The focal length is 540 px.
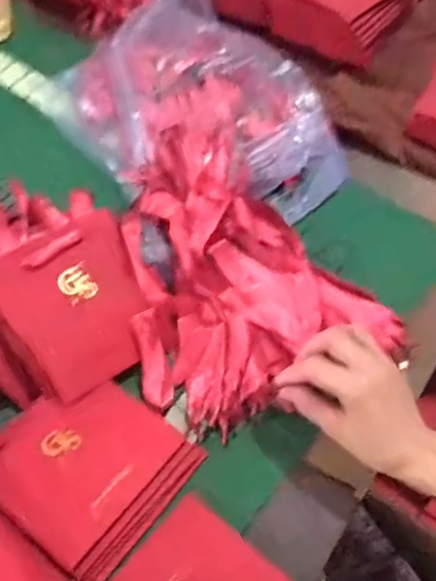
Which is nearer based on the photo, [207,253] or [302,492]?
[302,492]

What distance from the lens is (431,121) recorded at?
2.099 ft

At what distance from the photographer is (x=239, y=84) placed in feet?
2.094

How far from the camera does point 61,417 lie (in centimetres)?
47.4

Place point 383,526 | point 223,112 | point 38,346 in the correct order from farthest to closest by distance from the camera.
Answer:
point 223,112 → point 383,526 → point 38,346

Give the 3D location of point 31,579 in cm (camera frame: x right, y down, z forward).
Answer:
(-14.1, 21.7, 37.3)

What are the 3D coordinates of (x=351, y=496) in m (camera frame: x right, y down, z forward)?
(0.118, 0.182, 0.441)

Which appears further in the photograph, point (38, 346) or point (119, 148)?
point (119, 148)

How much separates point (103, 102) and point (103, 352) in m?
0.334

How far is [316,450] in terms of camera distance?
457 millimetres

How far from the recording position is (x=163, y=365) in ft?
1.643

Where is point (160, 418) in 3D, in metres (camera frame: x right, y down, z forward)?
(-0.051, 0.116, 0.467)

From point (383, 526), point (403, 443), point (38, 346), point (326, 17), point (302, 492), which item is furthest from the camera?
point (326, 17)

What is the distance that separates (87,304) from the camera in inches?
20.22

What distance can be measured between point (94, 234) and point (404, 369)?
0.320 metres

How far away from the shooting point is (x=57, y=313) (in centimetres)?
50.5

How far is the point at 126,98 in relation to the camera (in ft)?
2.205

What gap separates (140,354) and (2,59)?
0.495 meters

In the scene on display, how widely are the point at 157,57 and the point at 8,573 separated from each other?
1.845 feet

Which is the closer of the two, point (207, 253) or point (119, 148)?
point (207, 253)

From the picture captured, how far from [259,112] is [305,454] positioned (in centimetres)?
37.0

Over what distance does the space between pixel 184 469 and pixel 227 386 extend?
0.278ft

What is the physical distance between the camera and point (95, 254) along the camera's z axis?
52.7cm
